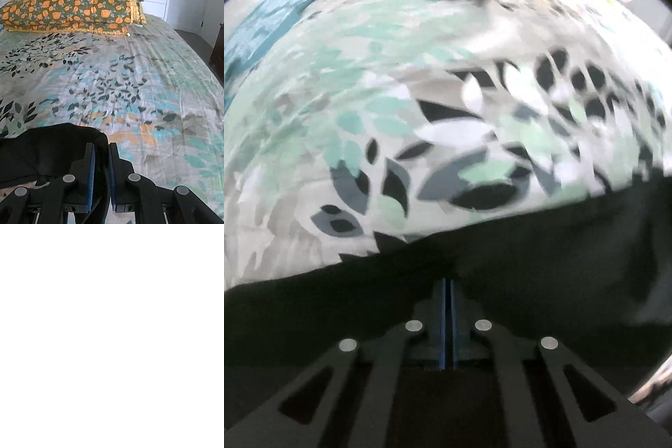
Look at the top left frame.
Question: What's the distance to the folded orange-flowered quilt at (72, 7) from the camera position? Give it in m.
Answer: 0.707 m

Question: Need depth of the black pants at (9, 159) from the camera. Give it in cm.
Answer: 29.9 cm

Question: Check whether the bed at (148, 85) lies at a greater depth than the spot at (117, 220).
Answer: yes

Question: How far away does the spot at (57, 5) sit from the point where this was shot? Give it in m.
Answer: 0.699 m

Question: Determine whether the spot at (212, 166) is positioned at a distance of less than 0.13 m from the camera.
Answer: no

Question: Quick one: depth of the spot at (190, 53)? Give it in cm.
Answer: 72.3 cm

